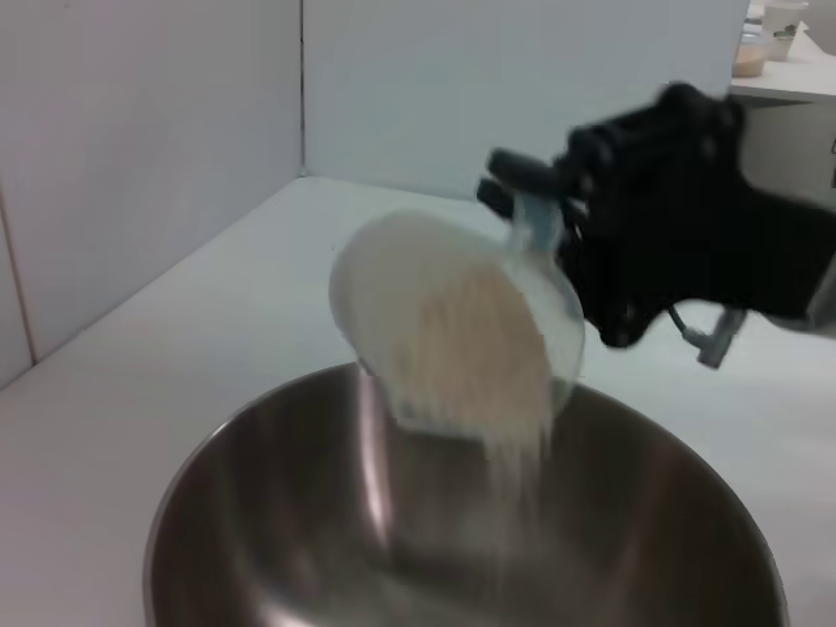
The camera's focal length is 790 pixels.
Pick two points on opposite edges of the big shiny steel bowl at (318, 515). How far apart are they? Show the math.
True size: about 21.6 cm
Opposite edges: (165, 496), (734, 496)
Apparent size = 734 - 165 = 569 px
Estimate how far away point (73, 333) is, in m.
0.541
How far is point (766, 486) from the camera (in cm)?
44.9
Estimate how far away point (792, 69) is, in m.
1.564
